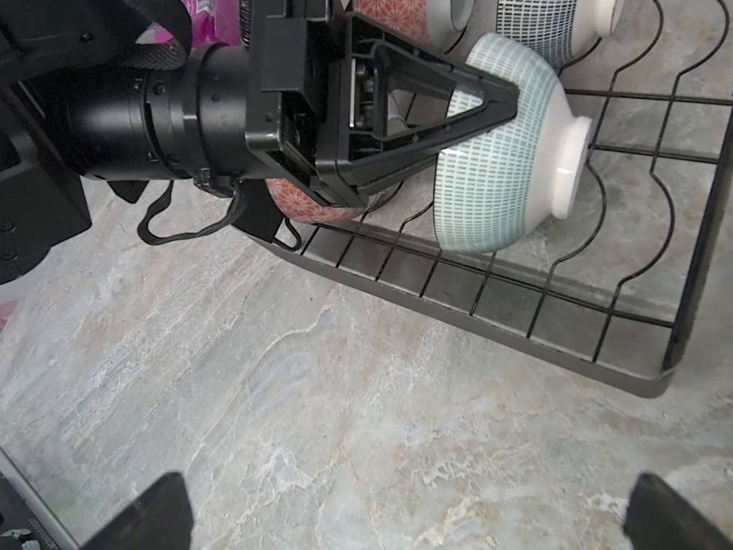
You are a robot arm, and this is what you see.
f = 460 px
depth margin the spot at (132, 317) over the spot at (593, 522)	24.0 cm.
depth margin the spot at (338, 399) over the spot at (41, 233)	12.6 cm.
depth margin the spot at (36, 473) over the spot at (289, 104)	28.6 cm.
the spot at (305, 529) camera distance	31.6 cm.
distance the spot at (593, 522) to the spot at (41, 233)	28.7 cm.
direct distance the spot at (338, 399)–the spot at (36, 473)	31.3 cm.
